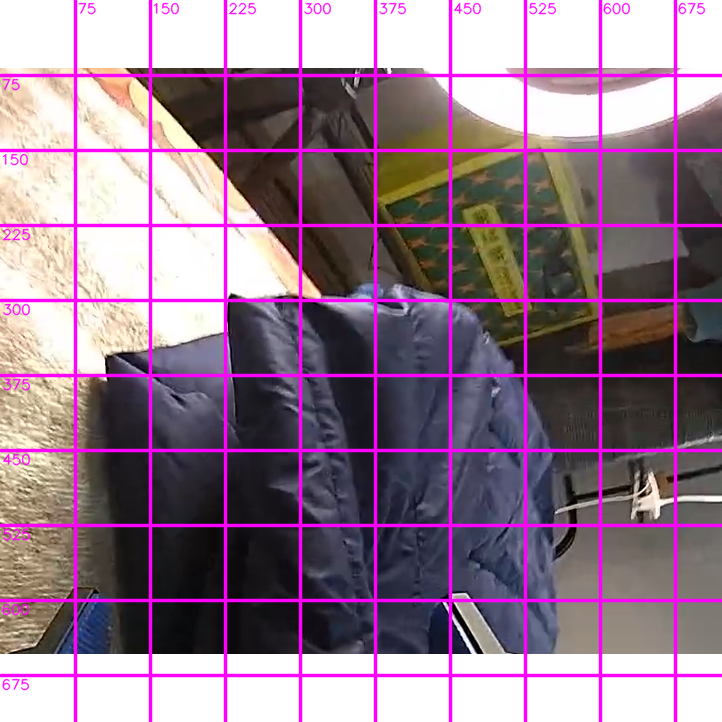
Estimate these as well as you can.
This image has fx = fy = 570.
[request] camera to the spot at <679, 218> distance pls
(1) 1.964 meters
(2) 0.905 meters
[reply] (2) 0.905 meters
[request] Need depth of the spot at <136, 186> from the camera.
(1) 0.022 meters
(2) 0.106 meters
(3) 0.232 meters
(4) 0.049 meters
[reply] (3) 0.232 meters
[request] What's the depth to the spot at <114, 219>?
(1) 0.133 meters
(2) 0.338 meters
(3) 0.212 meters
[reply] (3) 0.212 meters
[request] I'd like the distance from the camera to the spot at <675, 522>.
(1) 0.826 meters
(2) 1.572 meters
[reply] (2) 1.572 meters
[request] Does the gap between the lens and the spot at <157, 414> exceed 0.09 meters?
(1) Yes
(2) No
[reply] (1) Yes
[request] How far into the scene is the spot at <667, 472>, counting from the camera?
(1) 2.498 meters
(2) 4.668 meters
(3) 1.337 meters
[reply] (3) 1.337 meters
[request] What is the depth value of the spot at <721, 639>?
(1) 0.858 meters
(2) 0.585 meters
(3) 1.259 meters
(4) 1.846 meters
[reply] (3) 1.259 meters
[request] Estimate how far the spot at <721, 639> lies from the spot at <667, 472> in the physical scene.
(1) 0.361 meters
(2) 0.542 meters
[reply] (2) 0.542 meters
